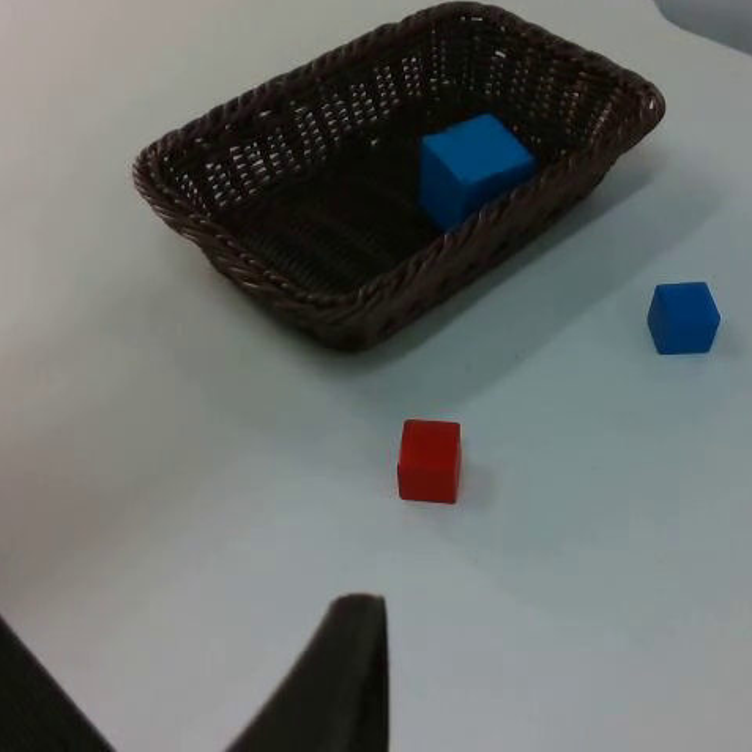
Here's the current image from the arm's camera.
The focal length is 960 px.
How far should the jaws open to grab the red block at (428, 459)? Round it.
3 cm
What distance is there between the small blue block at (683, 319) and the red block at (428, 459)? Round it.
17 cm
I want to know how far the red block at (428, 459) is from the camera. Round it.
46 cm
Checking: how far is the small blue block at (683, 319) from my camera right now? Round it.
53 cm
